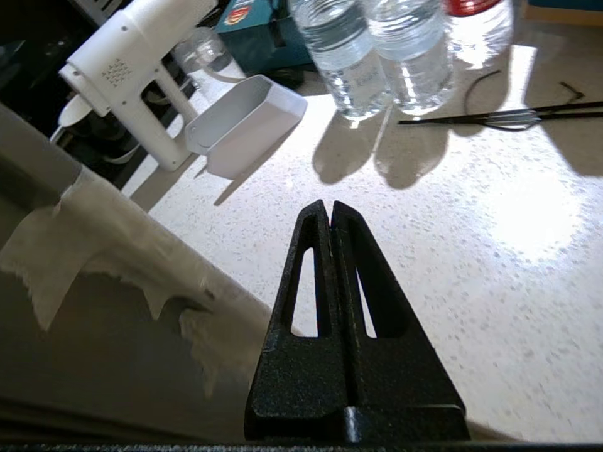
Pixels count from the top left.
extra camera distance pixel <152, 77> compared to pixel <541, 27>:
97 millimeters
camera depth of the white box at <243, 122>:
528 millimeters
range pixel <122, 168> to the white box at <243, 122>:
307 millimeters
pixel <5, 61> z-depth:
728 millimeters
